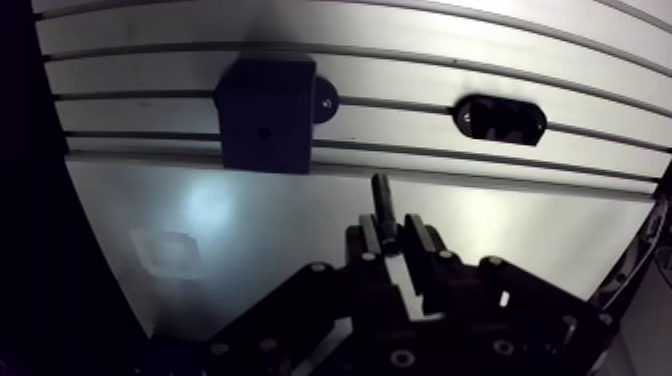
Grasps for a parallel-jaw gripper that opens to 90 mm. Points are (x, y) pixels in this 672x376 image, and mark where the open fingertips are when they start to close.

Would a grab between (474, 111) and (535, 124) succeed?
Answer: No

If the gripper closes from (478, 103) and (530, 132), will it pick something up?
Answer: No

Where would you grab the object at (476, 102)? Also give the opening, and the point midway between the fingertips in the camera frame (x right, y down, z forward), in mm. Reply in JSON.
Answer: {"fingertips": [[505, 87], [505, 146]], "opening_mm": 68, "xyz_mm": [183, -73, 345]}

